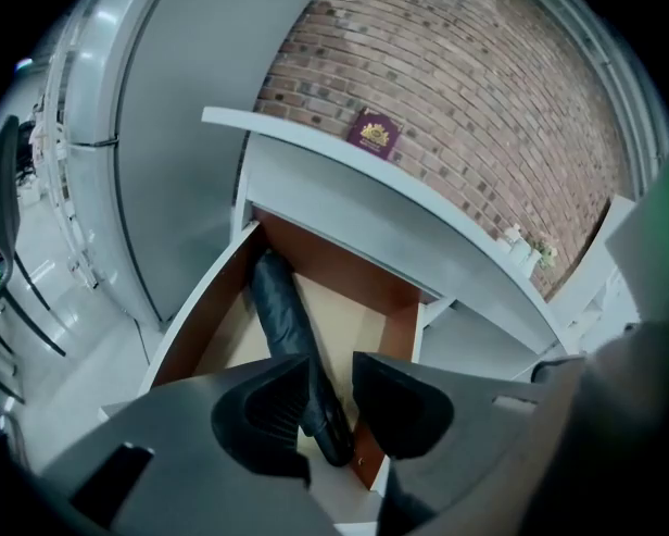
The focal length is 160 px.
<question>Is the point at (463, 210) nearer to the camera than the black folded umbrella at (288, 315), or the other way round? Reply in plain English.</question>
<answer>The nearer to the camera, of the black folded umbrella at (288, 315) and the point at (463, 210), is the black folded umbrella at (288, 315).</answer>
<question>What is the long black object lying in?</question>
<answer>An open drawer</answer>
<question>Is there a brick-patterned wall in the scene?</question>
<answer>Yes</answer>
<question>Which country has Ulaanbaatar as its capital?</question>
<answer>Mongolia</answer>
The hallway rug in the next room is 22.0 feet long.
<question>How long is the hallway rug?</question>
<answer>22.0 feet</answer>
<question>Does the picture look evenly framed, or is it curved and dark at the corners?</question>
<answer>Curved, with dark corners</answer>
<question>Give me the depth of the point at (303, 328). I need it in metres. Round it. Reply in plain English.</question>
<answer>The z-distance from the camera to the point at (303, 328) is 0.21 m.</answer>
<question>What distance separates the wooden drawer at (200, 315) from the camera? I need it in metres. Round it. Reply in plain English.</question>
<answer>From the viewpoint of this photo, the wooden drawer at (200, 315) is 0.17 m away.</answer>
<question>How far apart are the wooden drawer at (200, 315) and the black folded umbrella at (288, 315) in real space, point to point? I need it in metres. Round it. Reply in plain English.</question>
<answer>The distance of the wooden drawer at (200, 315) from the black folded umbrella at (288, 315) is about 0.12 m.</answer>
